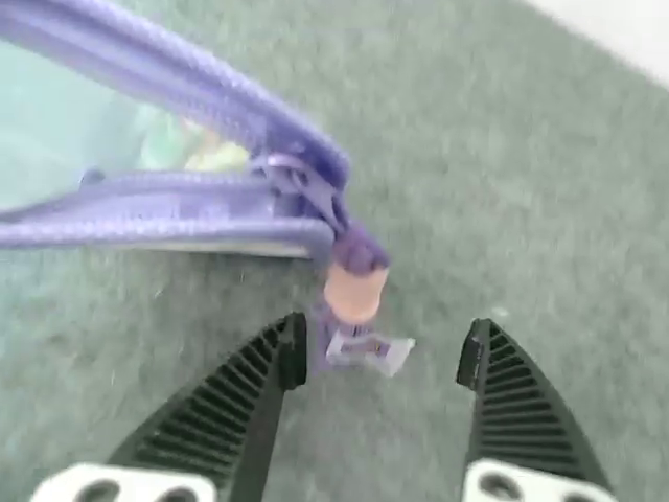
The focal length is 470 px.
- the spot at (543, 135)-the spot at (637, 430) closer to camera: The spot at (637, 430).
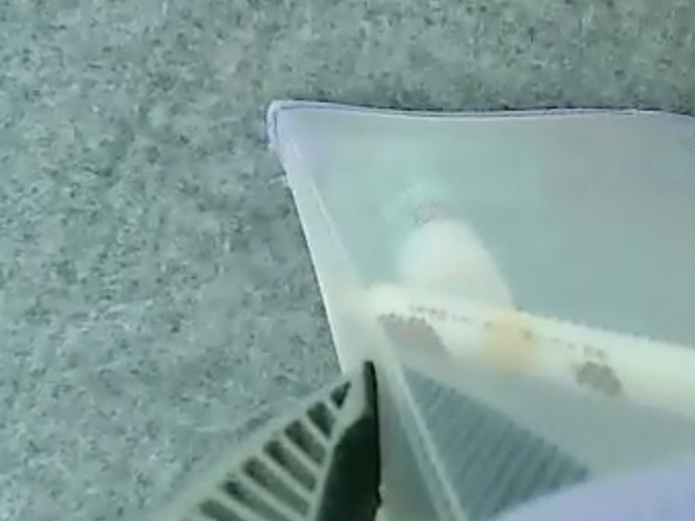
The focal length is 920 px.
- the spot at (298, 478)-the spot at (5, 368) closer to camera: The spot at (298, 478).
